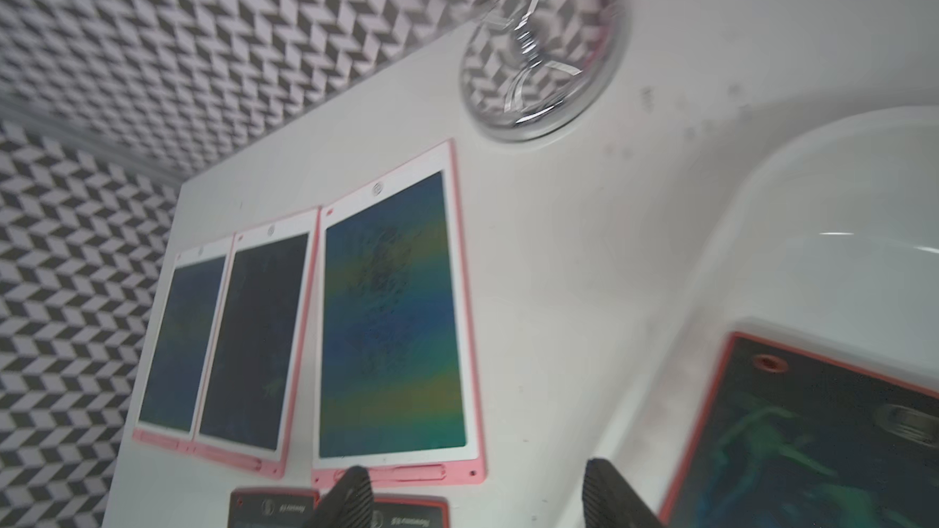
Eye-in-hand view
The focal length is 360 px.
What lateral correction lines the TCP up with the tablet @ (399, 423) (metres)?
0.034 m left

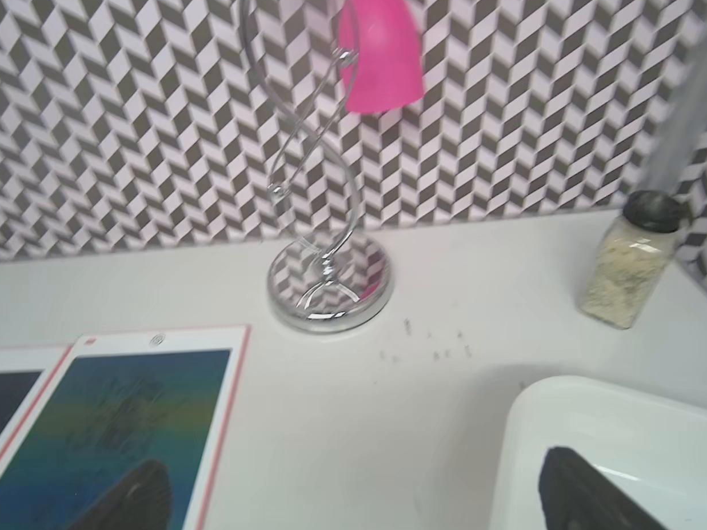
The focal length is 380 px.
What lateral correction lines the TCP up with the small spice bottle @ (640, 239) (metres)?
0.273 m right

